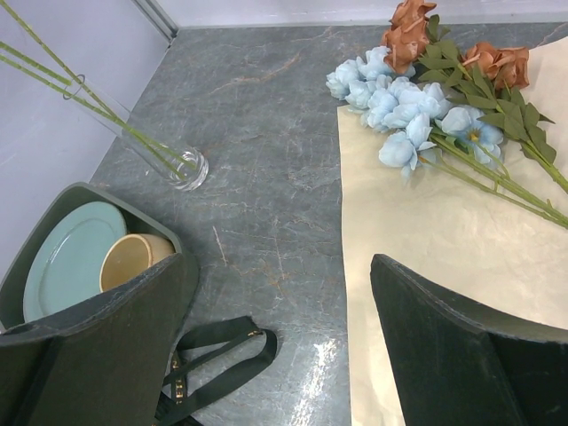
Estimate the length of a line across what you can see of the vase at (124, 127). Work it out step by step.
Actual span ≈ 21.7 cm
Endpoints: (65, 88), (204, 180)
Span in the image = √((204 - 65)² + (180 - 88)²) = 167 px
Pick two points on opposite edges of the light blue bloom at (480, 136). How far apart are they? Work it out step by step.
Actual span ≈ 7.2 cm
Endpoints: (450, 110), (501, 154)
Span in the image = √((501 - 450)² + (154 - 110)²) = 67 px
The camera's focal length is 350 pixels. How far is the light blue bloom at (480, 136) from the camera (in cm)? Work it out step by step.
Depth = focal length × actual span / span in the image = 350 × 7.2 / 67 = 37.6 cm
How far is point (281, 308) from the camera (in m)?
0.409
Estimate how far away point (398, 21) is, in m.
0.427
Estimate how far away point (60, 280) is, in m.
0.549
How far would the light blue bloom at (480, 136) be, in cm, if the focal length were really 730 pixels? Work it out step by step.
Depth = focal length × actual span / span in the image = 730 × 7.2 / 67 = 78.4 cm
